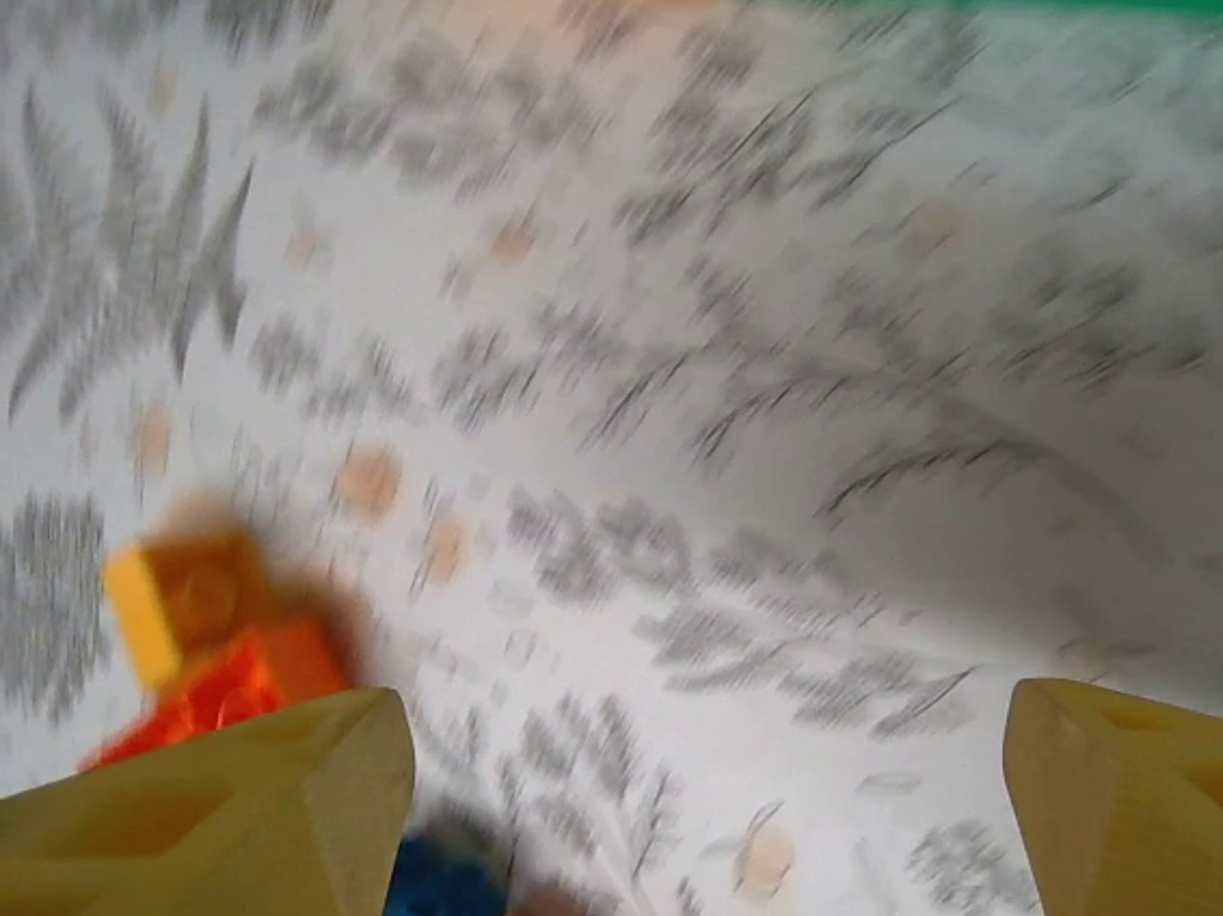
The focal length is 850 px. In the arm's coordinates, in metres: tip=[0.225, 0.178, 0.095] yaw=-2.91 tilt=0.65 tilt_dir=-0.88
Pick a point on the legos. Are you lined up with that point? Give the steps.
Legos: at (206, 629)
Spot straight below the gripper: (834, 625)
Offset right in the image ≈ -0.141 m
Offset up in the image ≈ -0.003 m
Image right, in the arm's axes = (cos(yaw), sin(yaw)) = (cos(-2.91), sin(-2.91)) = (-0.973, -0.230)
Image up, in the arm's axes = (-sin(yaw), cos(yaw)) = (0.230, -0.973)
Move = offset right × image right + offset up × image up = -0.141 × (-0.973, -0.230) + (-0.003) × (0.230, -0.973) = (0.137, 0.035) m
Goal = tip + move = (0.225, 0.178) + (0.137, 0.035) = (0.362, 0.213) m
Length of the move = √(0.137² + 0.035²) = 0.141 m
Lined up (within 0.02 m)? 0.141 ≥ 0.02, so no
